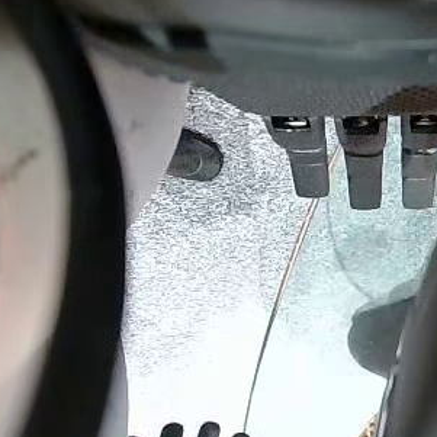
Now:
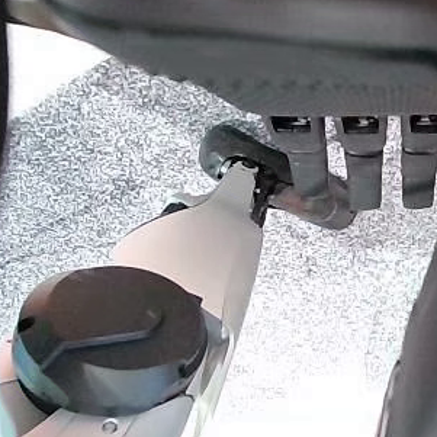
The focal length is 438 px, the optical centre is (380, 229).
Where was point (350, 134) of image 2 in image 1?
on the gripper
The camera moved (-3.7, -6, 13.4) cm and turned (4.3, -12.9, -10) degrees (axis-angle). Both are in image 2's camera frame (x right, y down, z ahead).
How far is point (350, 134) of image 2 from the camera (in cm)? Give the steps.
In image 1: it moves with the camera, so can't triangulate
Depth ~ 13.2 cm
